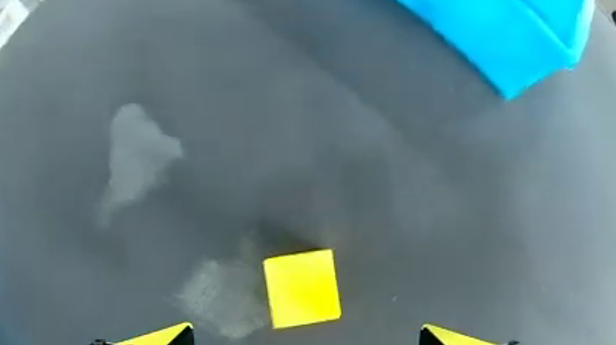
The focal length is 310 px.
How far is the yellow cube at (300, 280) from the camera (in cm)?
13.6
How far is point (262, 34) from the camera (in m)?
0.175
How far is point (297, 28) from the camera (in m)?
0.177
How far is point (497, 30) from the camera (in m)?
0.138
